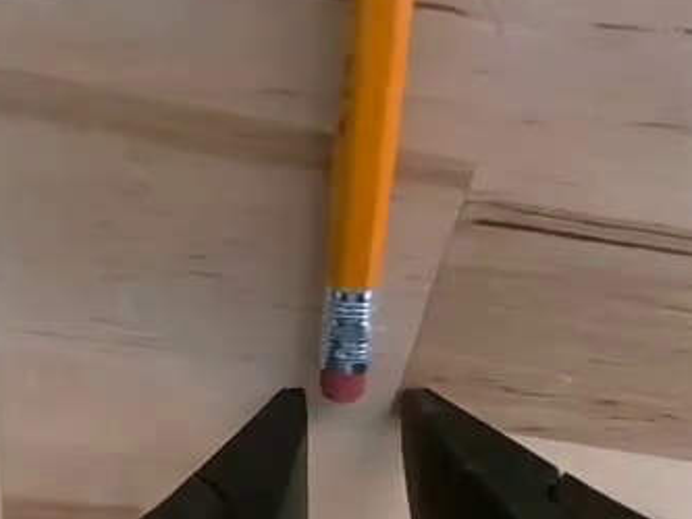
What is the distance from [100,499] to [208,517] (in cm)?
6.4

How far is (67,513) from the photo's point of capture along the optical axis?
117 millimetres

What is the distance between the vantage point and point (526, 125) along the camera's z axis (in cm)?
8.9

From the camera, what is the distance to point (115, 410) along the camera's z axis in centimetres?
10.6

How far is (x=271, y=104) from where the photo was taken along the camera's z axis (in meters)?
0.086

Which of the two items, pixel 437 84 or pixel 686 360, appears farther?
pixel 686 360

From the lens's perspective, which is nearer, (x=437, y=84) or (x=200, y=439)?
(x=437, y=84)

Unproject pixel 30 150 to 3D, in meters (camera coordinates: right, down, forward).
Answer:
(-0.041, -0.014, 0.086)

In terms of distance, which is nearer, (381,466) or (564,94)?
(564,94)

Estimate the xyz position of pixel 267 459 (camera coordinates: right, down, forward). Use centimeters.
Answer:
(-0.9, 2.3, 7.6)

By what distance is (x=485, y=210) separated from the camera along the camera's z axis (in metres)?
0.094

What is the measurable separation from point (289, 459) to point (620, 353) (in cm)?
5.8

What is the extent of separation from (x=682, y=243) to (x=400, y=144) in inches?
1.72

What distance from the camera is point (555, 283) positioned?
0.329 feet

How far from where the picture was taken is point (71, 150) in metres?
0.087

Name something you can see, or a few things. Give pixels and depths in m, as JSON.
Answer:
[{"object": "yellow-orange pencil", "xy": [366, 108], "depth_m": 0.083}]

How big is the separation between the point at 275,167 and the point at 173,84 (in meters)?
0.017

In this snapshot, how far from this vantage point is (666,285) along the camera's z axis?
0.334 feet
